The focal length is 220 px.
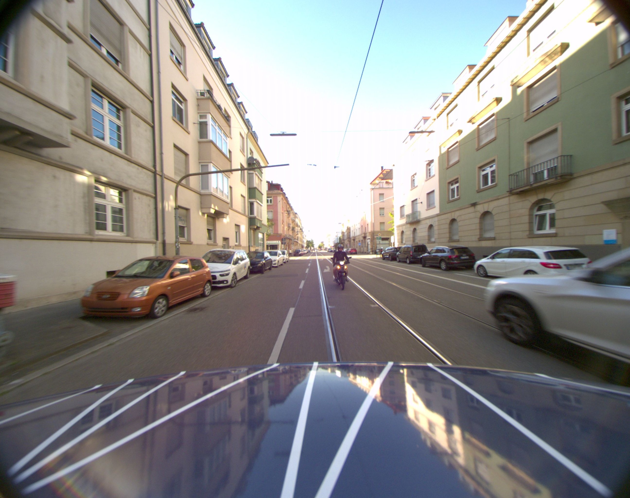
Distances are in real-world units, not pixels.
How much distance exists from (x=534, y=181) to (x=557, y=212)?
101 inches

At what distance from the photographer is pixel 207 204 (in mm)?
14465

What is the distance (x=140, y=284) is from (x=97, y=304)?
851 mm

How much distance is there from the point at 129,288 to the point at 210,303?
2708mm

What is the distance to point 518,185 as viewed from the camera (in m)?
13.5

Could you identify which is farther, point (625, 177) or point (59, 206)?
point (625, 177)

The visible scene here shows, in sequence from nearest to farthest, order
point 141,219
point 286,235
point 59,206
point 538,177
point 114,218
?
point 59,206, point 114,218, point 141,219, point 538,177, point 286,235

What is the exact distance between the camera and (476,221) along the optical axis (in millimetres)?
17084

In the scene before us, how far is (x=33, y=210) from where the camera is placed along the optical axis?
5.93 metres

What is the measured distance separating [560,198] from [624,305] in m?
13.1

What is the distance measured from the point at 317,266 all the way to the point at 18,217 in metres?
17.1

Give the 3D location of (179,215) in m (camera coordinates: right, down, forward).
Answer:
(-7.73, -2.02, 12.46)

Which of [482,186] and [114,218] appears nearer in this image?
[114,218]

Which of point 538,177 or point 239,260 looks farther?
point 538,177

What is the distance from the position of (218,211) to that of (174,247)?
498 cm

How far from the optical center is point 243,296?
853 cm

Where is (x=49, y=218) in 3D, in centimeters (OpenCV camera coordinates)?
(-759, -93, 629)

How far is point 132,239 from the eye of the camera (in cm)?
904

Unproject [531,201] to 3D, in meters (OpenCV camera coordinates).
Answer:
(12.33, -2.83, 12.68)

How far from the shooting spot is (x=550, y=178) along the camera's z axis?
13445mm

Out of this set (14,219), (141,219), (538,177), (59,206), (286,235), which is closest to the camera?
(14,219)

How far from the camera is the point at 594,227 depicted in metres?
9.84

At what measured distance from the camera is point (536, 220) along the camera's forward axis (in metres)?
12.9
